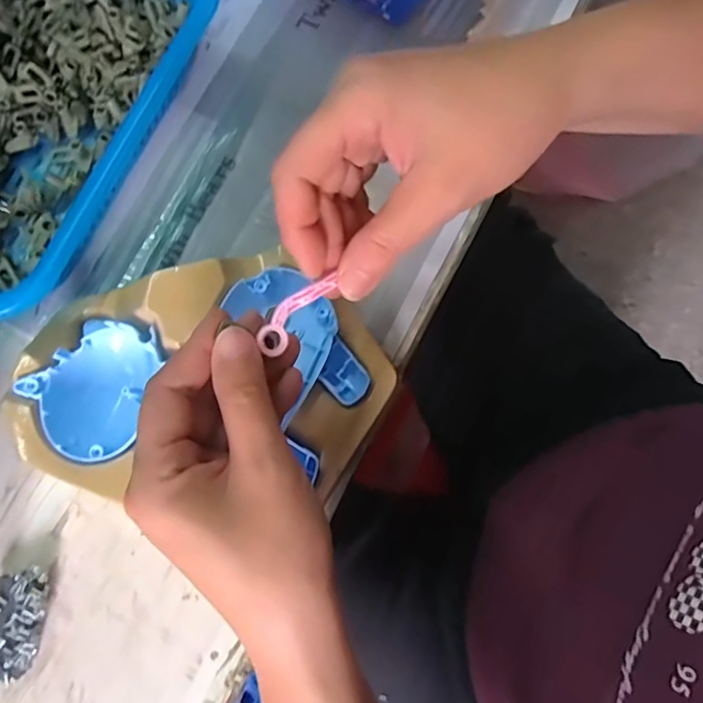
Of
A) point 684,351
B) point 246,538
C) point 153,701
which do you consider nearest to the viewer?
point 246,538

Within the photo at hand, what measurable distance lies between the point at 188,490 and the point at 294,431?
10.5 cm

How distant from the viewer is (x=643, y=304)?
3.651 feet

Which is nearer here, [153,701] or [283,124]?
[153,701]

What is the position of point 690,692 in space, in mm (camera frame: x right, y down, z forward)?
(106, 109, 185)

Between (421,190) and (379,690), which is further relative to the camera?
(379,690)

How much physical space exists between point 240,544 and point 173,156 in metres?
0.270

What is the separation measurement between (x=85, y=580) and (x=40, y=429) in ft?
0.321

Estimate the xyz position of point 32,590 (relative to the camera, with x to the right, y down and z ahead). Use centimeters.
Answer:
(-17.6, 13.2, 27.2)

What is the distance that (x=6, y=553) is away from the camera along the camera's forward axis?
11.27 inches

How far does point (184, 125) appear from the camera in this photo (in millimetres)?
352

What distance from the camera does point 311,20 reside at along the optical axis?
0.376 meters

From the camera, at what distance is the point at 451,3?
1.259 feet

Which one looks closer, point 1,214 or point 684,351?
point 1,214

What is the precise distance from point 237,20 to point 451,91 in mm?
245

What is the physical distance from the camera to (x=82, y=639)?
28.2 cm

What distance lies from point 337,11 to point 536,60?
22.2cm

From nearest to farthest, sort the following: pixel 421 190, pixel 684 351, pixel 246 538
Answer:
pixel 246 538, pixel 421 190, pixel 684 351

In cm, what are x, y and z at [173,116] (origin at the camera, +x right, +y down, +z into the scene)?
(-12.1, -15.8, 34.9)

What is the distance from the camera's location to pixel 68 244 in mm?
298

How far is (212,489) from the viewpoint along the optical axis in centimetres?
18.8

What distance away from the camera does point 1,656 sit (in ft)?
0.856

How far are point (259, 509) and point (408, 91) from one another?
15.8 cm
